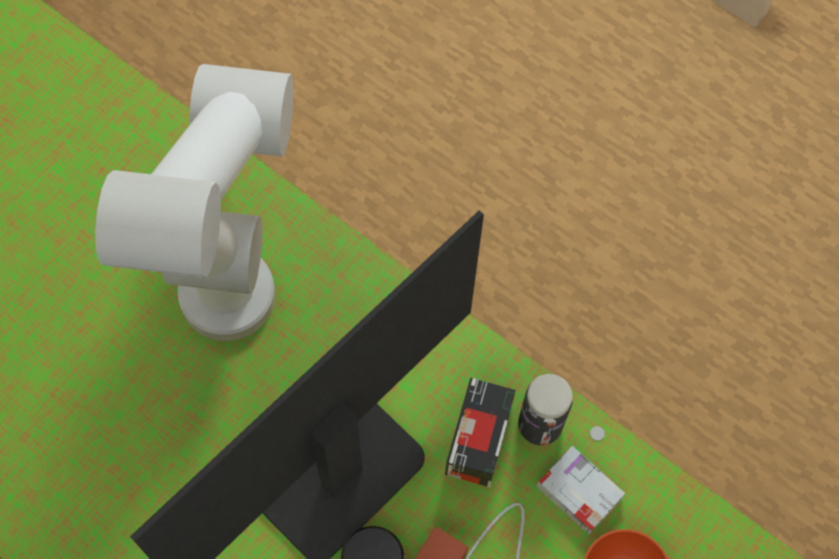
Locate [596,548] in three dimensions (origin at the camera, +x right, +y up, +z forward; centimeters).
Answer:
(23.7, -36.0, 191.7)

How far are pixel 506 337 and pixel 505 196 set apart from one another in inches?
12.05

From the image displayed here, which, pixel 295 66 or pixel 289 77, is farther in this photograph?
pixel 295 66

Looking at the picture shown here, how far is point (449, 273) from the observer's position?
1.692m

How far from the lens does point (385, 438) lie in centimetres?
198.9

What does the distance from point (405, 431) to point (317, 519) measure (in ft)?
0.565

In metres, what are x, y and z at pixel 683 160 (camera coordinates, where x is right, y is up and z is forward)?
(0.550, 0.248, 2.973)

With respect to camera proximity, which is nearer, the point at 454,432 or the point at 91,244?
the point at 454,432

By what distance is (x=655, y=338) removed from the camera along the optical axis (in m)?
2.828

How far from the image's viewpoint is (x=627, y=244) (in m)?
2.902

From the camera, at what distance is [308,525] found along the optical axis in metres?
1.943

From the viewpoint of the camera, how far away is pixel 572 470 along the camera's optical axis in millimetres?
1955

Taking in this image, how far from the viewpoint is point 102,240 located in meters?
1.520

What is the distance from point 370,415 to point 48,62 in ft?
2.494

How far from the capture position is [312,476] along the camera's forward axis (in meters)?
1.968

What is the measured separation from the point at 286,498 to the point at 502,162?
1.201 meters

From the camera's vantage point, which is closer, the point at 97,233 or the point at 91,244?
the point at 97,233
